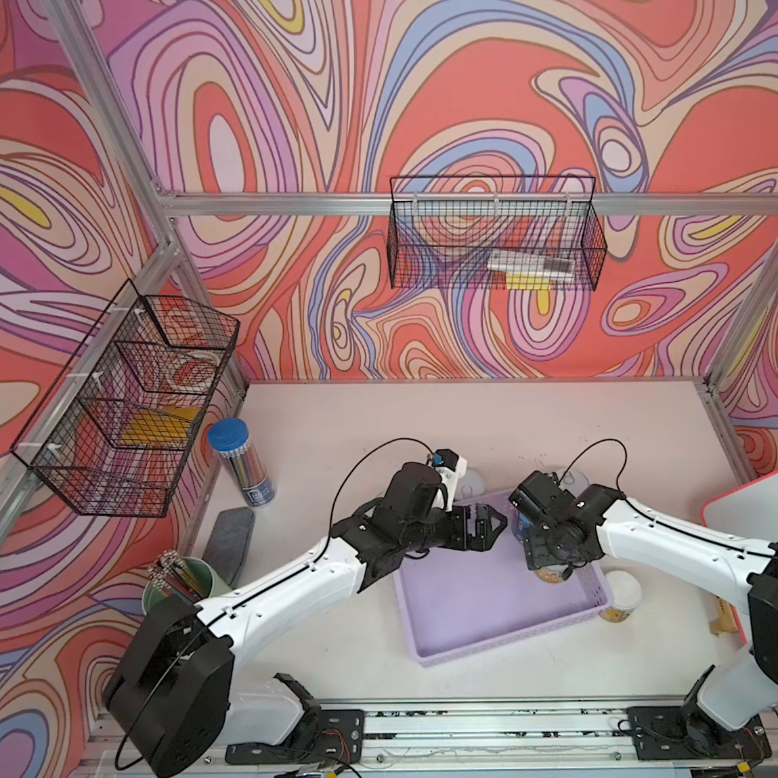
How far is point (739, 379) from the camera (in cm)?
117.3
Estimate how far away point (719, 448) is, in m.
1.109
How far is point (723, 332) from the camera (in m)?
1.160
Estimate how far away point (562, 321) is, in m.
1.134
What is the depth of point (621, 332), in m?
1.162
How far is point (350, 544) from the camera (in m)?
0.588
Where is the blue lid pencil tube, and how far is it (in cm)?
(260, 489), 97.1 cm
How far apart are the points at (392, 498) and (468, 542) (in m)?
0.147
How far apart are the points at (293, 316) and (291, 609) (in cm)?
79.3
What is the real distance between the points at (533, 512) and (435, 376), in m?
0.634
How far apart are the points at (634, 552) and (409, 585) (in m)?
0.462
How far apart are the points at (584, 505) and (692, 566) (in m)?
0.150
